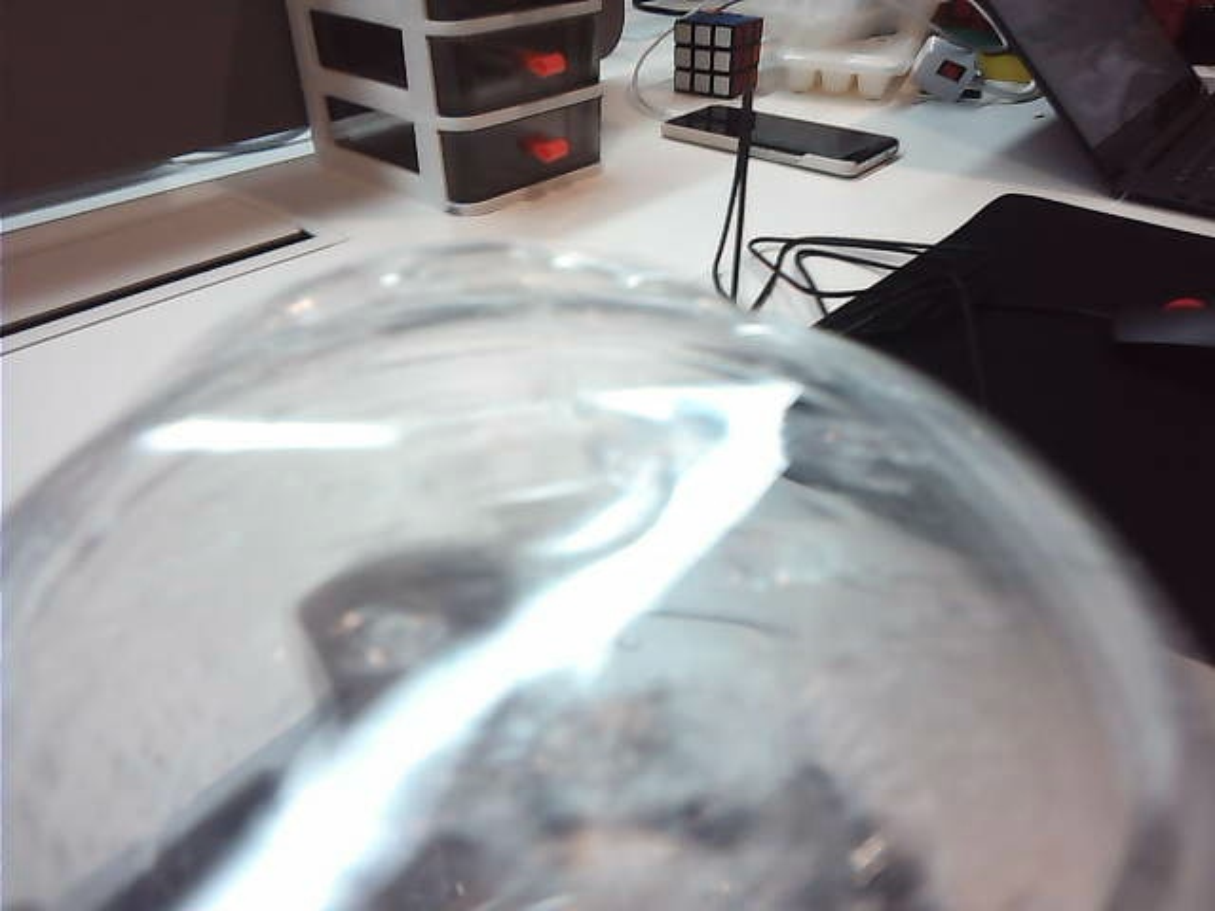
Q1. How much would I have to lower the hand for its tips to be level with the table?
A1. 10.2 cm

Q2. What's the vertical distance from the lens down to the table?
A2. 18.9 cm

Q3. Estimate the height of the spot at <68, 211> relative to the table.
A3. 0.0 cm

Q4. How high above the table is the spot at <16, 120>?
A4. 5.9 cm

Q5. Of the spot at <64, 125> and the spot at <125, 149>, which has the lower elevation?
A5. the spot at <125, 149>

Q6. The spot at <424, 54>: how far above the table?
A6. 8.8 cm

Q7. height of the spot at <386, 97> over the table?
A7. 5.7 cm

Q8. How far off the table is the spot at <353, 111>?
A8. 4.1 cm

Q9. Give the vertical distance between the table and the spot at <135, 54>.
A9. 8.2 cm

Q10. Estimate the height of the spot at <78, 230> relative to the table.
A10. 0.0 cm

